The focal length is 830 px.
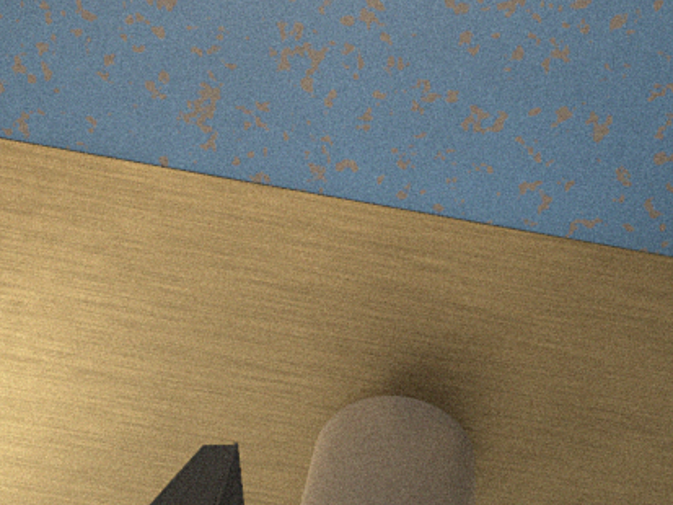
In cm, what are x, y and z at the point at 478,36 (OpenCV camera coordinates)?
(4.5, -6.9, 26.5)

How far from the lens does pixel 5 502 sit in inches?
14.80

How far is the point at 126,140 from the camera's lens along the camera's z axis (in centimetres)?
29.7

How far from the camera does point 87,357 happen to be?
1.103 feet

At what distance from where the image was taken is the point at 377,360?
31.9 centimetres

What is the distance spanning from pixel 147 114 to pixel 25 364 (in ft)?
0.396

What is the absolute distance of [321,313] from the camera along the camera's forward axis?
1.029 ft

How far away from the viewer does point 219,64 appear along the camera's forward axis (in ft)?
0.920

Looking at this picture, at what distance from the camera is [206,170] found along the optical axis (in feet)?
0.975

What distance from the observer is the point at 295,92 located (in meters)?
0.281

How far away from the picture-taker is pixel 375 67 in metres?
0.274

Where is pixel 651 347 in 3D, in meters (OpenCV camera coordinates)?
(0.116, 0.035, 0.301)

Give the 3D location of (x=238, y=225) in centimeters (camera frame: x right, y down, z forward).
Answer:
(-3.5, -1.0, 30.3)
